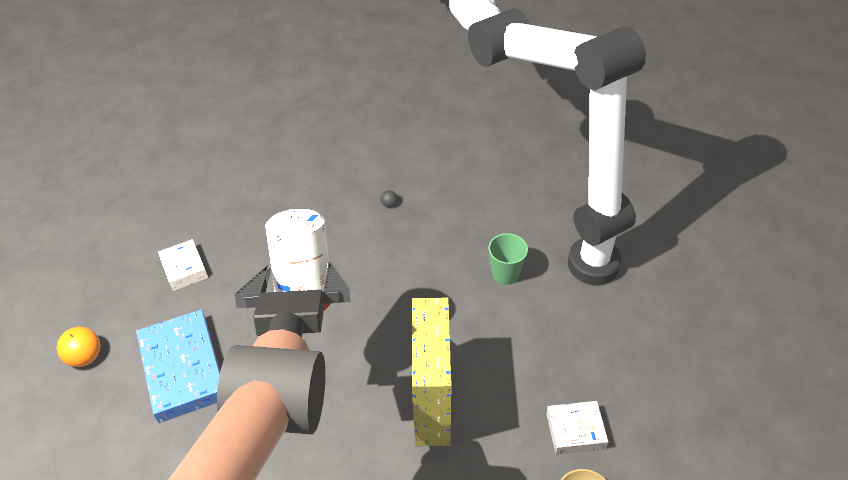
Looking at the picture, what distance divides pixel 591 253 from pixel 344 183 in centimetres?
55.9

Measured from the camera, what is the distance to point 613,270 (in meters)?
1.511

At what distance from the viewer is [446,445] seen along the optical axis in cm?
132.1

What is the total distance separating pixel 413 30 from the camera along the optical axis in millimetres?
2069

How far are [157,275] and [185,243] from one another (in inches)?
3.26

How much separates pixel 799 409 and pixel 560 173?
0.669 meters

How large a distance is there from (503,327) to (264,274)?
1.696ft

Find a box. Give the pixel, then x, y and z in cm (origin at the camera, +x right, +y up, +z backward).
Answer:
[576, 427], at (25.3, -31.1, -131.1)

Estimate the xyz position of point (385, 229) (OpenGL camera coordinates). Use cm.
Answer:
(-7.9, 2.2, -163.1)

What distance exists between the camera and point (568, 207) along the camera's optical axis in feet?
5.450

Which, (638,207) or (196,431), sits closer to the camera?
(196,431)

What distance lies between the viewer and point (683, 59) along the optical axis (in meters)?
1.972

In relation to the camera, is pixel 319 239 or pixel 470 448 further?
pixel 470 448

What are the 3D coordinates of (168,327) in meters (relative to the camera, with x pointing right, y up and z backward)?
(-0.467, -0.160, -1.444)

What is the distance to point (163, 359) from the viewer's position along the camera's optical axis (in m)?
1.401

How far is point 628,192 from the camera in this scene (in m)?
1.686

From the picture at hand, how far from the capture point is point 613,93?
1252 millimetres

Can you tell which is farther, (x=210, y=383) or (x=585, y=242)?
(x=585, y=242)
